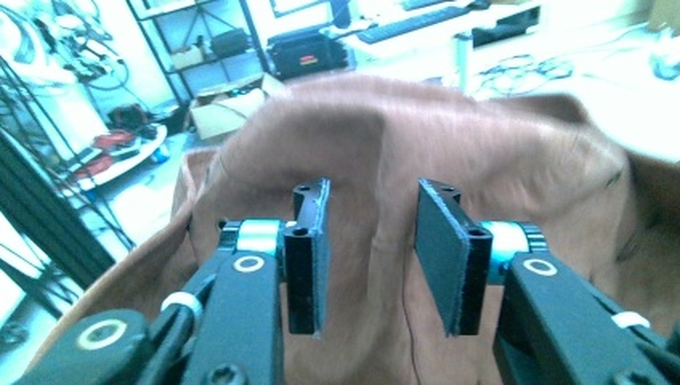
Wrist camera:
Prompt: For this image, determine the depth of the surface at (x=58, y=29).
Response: Approximately 2.097 metres.

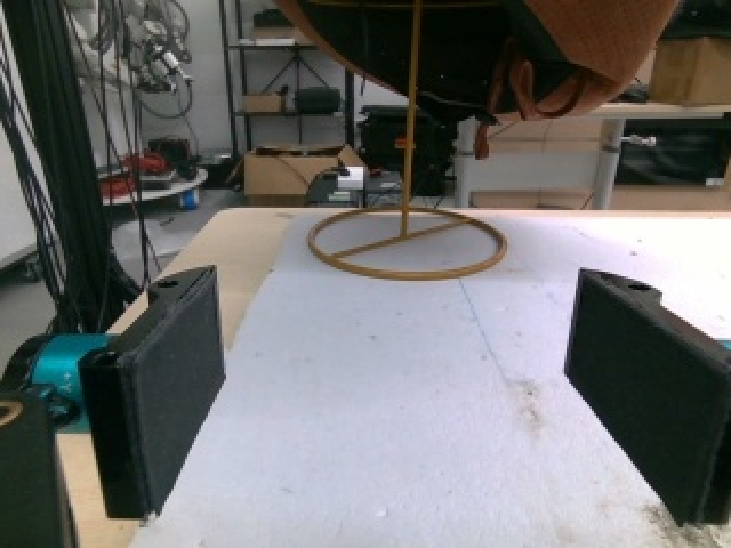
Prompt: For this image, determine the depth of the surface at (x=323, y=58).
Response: Approximately 3.092 metres.

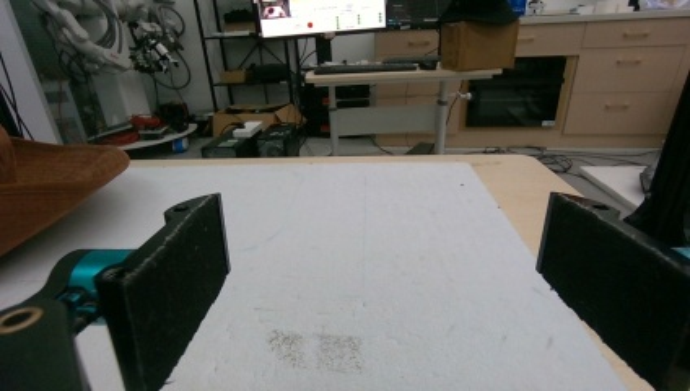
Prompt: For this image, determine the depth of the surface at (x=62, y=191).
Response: Approximately 0.275 metres.

